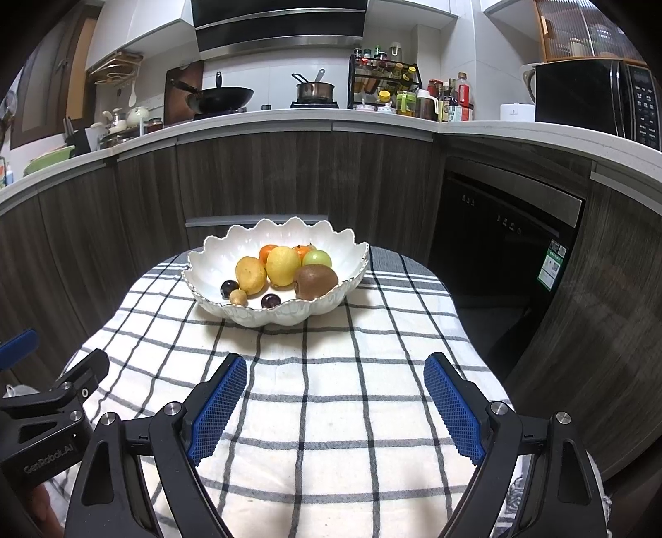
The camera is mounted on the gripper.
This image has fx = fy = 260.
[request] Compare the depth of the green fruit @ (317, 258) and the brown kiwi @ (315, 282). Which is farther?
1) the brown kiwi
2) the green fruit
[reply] 2
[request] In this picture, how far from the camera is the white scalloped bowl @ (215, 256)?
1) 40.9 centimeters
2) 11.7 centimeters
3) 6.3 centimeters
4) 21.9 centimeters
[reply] 1
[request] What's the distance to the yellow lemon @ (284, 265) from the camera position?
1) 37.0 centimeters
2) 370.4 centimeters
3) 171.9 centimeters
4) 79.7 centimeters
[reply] 1
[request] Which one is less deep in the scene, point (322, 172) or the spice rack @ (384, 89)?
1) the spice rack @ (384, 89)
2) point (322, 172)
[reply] 2
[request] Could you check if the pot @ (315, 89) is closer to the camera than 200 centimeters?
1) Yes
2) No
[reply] 1
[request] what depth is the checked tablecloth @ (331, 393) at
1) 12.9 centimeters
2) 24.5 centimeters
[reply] 2
